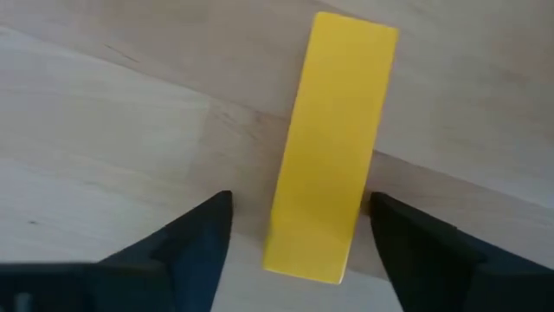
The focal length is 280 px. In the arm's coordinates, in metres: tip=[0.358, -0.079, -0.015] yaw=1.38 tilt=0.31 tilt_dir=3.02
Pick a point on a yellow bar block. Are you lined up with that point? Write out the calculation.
Yellow bar block: at (333, 147)
Going straight down, the gripper lands at: (303, 201)
Gap right in the image: about 0.007 m
Gap up in the image: about 0.022 m
Image right, in the arm's axes = (cos(yaw), sin(yaw)) = (cos(1.38), sin(1.38)) = (0.190, 0.982)
Image up, in the arm's axes = (-sin(yaw), cos(yaw)) = (-0.982, 0.190)
Move = gap right * image right + gap up * image up = 0.007 * (0.190, 0.982) + 0.022 * (-0.982, 0.190) = (-0.020, 0.011) m
Goal = tip + move = (0.358, -0.079) + (-0.020, 0.011) = (0.338, -0.068) m
Distance to move = sqrt((-0.020)^2 + 0.011^2) = 0.023 m
Lined up (within 0.02 m)? 0.023 >= 0.02, so no
